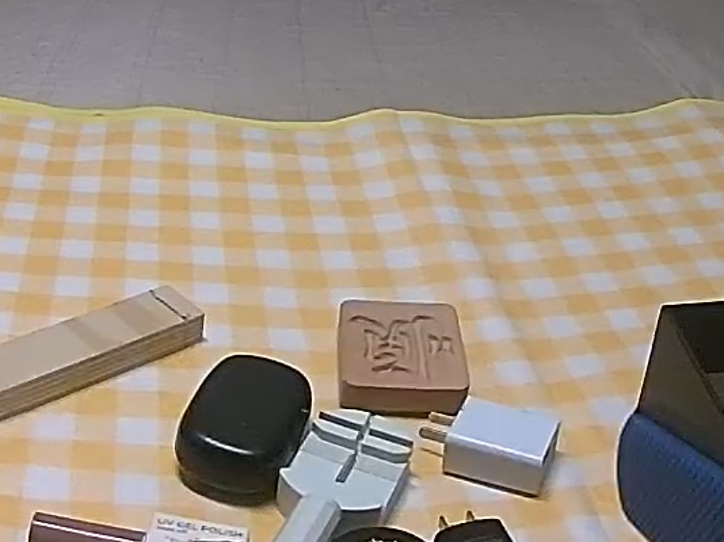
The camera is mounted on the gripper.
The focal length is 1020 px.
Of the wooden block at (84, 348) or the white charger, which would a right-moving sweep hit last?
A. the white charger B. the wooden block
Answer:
A. the white charger
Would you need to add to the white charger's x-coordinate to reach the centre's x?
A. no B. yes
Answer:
A. no
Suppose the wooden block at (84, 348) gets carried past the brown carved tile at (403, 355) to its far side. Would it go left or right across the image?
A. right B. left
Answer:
A. right
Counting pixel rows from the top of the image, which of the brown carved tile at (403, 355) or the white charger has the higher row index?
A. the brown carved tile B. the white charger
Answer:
B. the white charger
